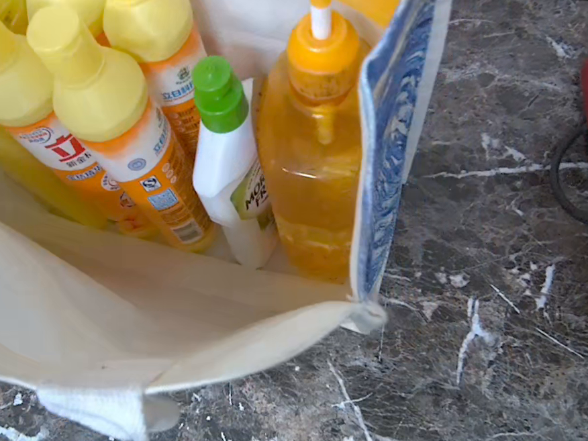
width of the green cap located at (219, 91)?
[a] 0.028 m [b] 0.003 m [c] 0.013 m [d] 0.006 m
[a]
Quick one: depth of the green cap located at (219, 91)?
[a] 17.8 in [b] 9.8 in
[b]
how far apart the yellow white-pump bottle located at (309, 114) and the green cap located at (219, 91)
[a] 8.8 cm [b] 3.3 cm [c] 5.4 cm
[c]
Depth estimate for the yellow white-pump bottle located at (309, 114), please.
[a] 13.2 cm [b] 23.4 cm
[b]
